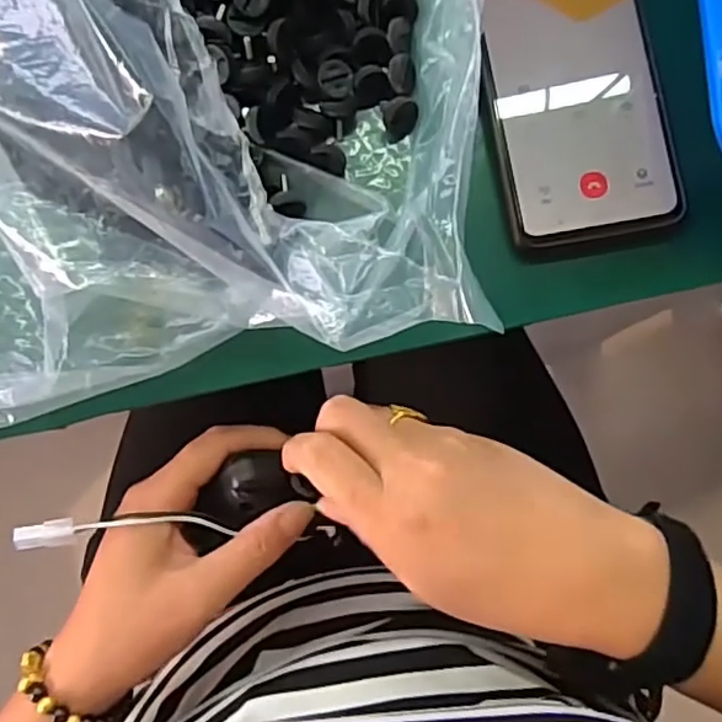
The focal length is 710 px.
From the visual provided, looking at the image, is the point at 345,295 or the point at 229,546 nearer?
the point at 345,295

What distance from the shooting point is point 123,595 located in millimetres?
310

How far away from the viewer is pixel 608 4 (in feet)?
1.02

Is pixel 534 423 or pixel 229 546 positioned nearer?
pixel 229 546

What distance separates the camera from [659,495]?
107.6 cm

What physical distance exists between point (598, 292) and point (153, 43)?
210 millimetres

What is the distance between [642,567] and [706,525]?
2.990 ft

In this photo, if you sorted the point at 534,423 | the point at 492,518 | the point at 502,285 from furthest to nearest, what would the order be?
the point at 534,423, the point at 502,285, the point at 492,518

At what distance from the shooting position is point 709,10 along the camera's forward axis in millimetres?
275

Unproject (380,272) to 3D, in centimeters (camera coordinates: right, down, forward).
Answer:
(0.8, -3.5, 27.1)

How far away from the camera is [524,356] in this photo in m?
0.57

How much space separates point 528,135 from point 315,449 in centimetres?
16.4

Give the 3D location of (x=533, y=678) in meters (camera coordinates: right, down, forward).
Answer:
(0.074, 0.135, 0.313)

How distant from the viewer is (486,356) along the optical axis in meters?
0.55

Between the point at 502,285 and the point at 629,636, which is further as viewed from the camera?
the point at 502,285

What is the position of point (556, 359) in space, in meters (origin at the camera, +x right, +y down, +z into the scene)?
(0.296, -0.005, 1.080)

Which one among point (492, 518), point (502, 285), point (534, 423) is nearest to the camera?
point (492, 518)

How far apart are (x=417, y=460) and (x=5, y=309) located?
183 mm

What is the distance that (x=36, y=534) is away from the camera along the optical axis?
1.001 feet

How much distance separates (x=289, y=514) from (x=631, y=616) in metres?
0.15

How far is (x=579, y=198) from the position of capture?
12.07 inches

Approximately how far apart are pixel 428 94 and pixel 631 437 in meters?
0.90

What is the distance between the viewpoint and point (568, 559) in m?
0.27
